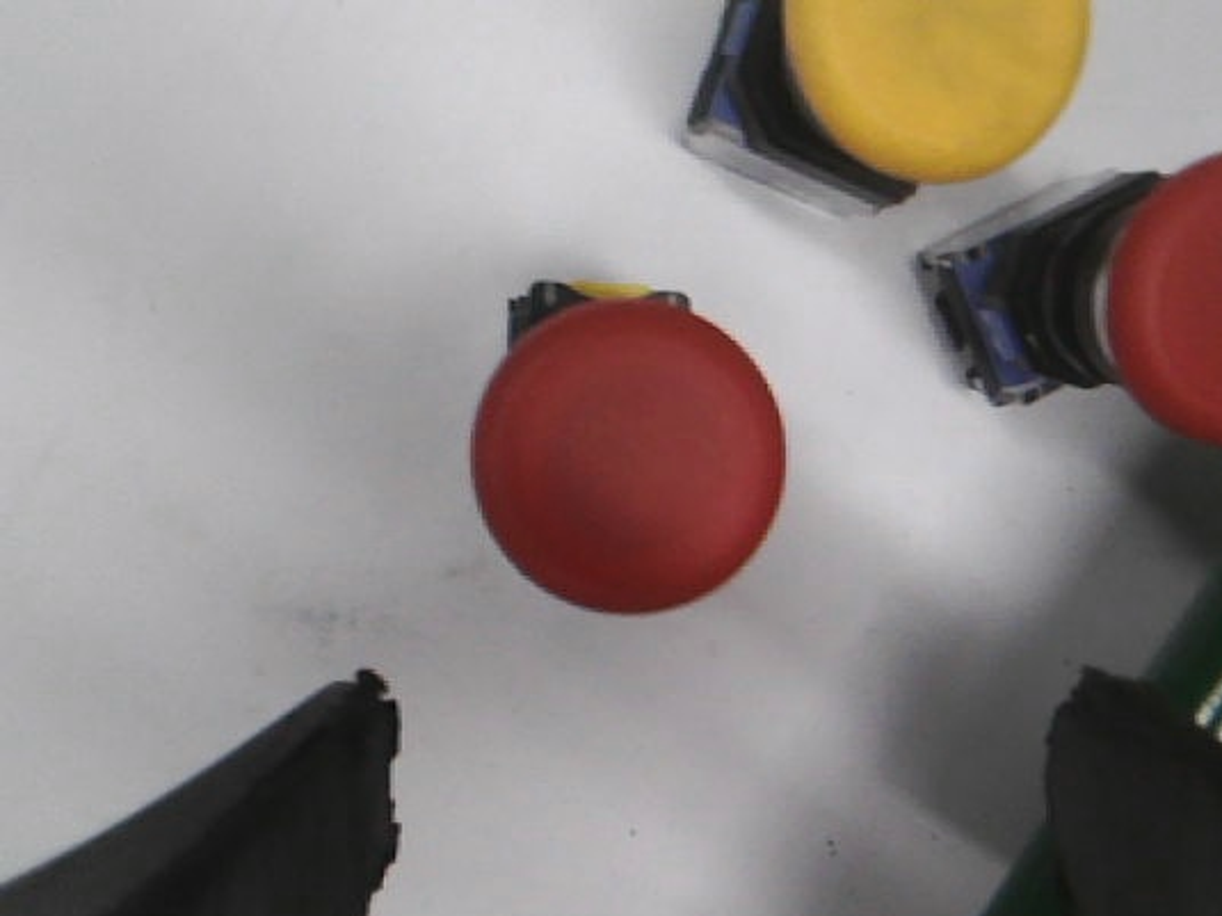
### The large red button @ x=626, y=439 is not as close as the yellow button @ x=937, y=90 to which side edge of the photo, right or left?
Right.

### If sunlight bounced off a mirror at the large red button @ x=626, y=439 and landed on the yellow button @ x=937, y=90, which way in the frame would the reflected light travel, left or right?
Right.

